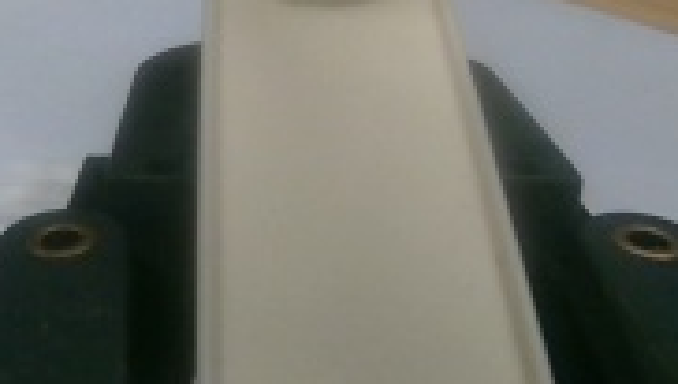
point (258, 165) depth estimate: 3.2 in
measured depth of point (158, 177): 3.2 in
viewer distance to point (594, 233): 3.0 in
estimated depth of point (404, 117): 3.4 in
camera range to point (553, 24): 14.2 in
